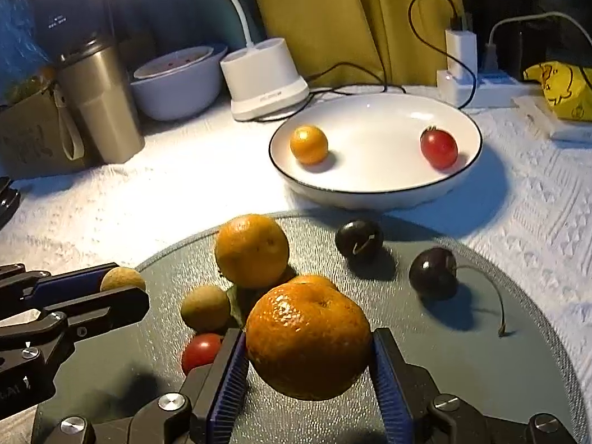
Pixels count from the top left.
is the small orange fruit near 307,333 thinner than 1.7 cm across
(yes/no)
No

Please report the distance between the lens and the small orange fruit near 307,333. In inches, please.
~4.0 in

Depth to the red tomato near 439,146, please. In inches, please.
~9.7 in

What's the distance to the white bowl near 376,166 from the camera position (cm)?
~27.7 cm

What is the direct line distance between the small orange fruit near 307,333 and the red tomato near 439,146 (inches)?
~8.0 in

